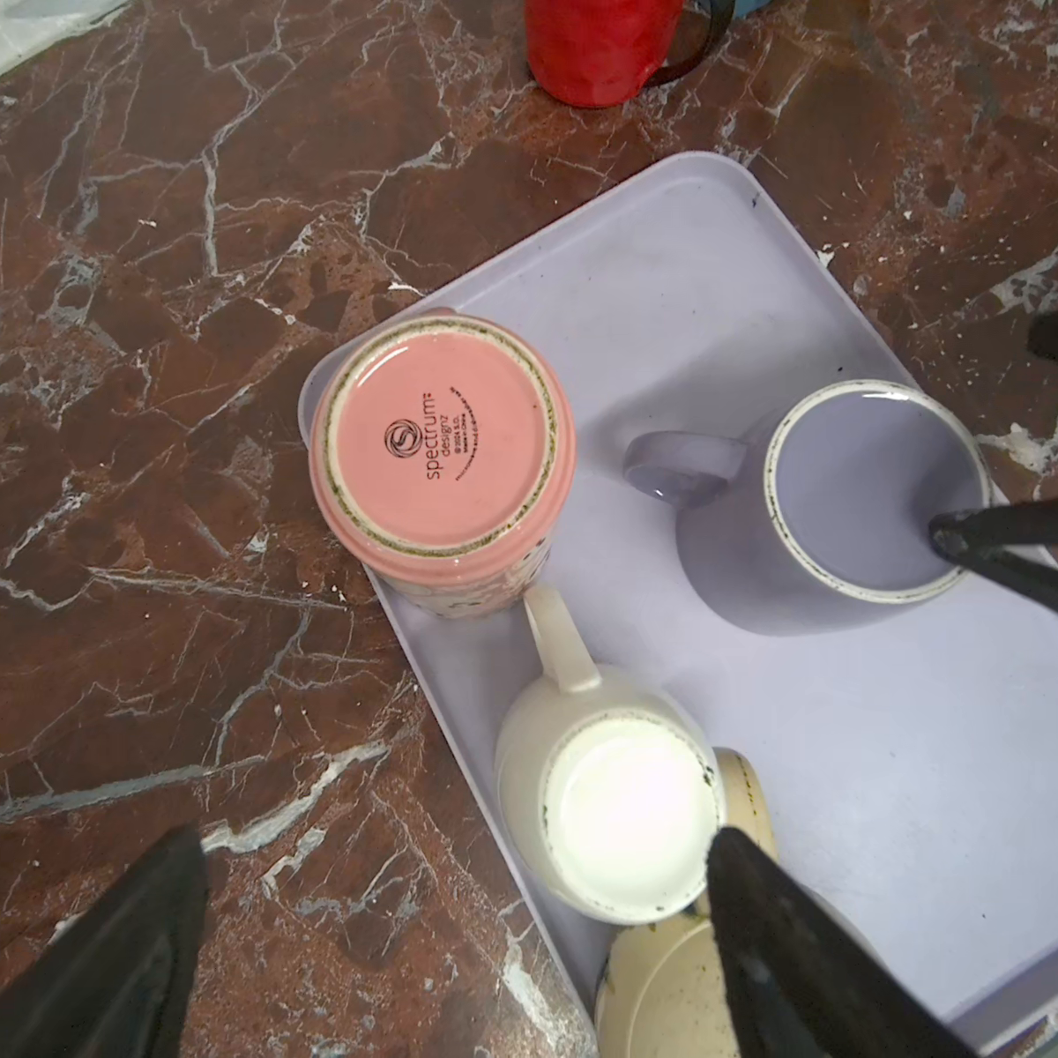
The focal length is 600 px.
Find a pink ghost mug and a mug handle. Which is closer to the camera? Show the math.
Pink ghost mug: at (445, 446), depth ≈ 18.9 cm
Mug handle: at (681, 468), depth ≈ 24.3 cm
Depths: 18.9 < 24.3
Closer to the camera: pink ghost mug
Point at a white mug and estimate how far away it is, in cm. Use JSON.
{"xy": [610, 791], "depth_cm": 17.3}
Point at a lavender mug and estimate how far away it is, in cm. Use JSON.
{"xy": [810, 504], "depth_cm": 20.6}
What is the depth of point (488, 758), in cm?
27.4
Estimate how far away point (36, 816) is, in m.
0.289
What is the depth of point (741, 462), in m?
0.226
